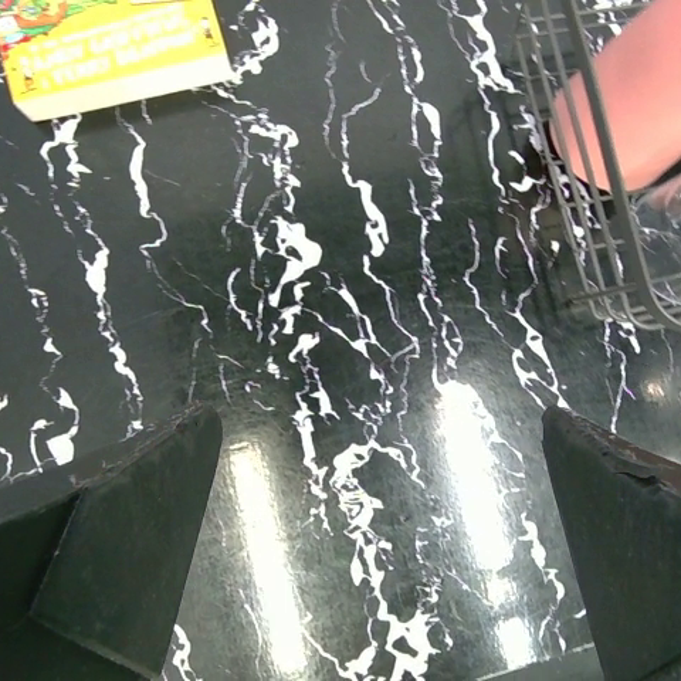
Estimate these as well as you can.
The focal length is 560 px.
Is the target, the cup at (659, 87), left or right of where the fingers are?
right
How far forward until the jaws are level with the cup at (659, 87) in inches? Just the number.
8.0
